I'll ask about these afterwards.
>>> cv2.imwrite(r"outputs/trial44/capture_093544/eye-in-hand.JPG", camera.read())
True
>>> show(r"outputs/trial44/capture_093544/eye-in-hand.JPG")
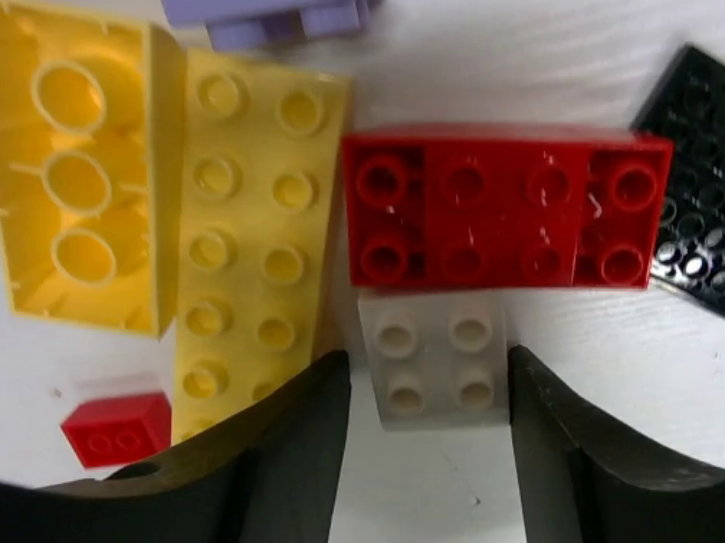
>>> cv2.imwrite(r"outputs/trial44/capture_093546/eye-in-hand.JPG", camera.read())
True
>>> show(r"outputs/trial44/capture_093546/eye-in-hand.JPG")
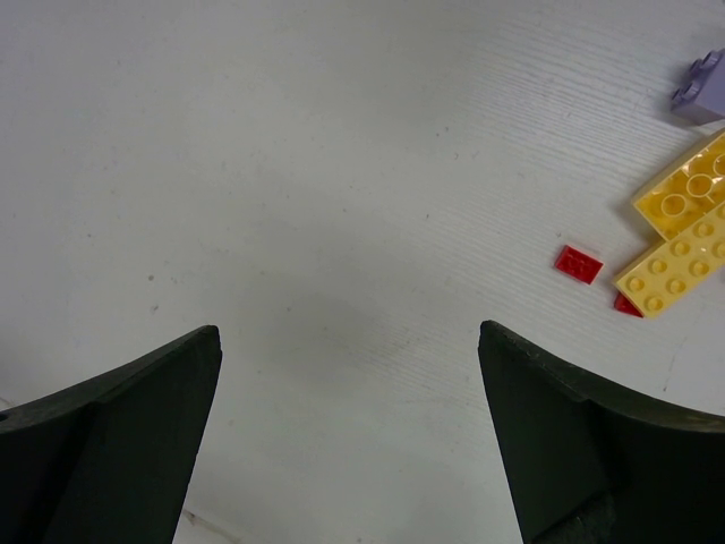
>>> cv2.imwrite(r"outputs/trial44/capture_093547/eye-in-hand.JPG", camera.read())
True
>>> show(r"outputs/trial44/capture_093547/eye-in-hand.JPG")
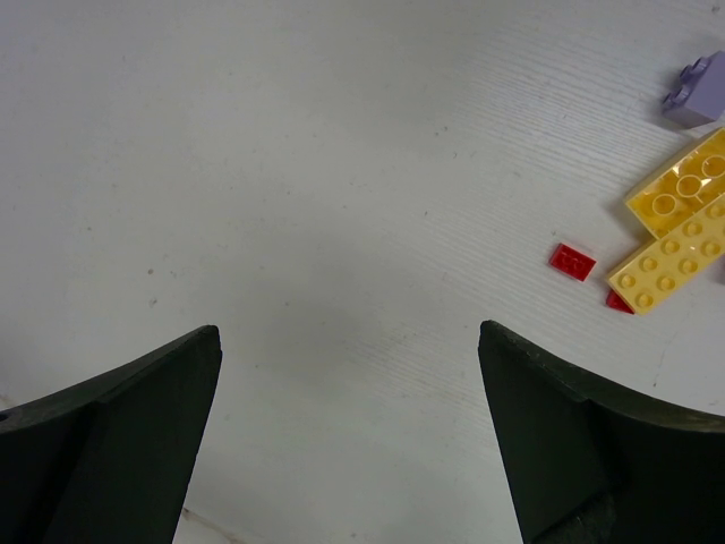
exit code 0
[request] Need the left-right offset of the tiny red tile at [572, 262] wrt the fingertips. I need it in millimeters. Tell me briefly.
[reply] My estimate is 143 mm right.
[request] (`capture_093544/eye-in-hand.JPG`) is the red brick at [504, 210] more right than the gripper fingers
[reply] yes
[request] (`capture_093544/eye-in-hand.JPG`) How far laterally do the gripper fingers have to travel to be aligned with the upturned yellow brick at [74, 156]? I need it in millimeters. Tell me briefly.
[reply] Just about 64 mm left.
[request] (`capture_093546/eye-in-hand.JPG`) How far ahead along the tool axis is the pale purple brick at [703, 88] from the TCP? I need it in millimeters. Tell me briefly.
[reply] Close to 140 mm.
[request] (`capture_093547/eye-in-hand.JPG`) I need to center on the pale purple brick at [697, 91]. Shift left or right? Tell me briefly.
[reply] My answer: right.
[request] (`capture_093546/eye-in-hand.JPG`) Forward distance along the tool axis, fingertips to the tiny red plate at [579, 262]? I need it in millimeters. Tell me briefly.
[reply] It's 107 mm.
